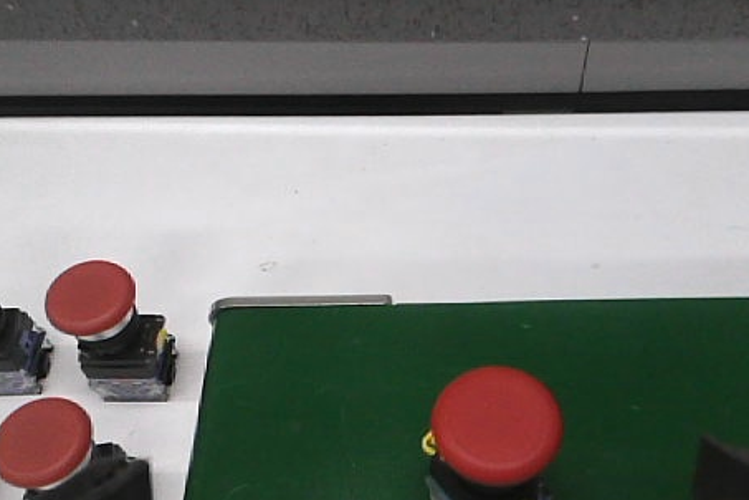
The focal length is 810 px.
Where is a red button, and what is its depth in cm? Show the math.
Pixel: (496, 418)
Opposite edges: (432, 426), (562, 426)
Size in pixels = 562 − 432 = 130 px
Physical size ≈ 4.1 cm
Depth = focal length × physical size / size in pixels = 810 × 4.1 / 130 = 25.5 cm
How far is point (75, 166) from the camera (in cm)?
49.2
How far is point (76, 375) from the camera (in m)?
0.410
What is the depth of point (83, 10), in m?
0.452
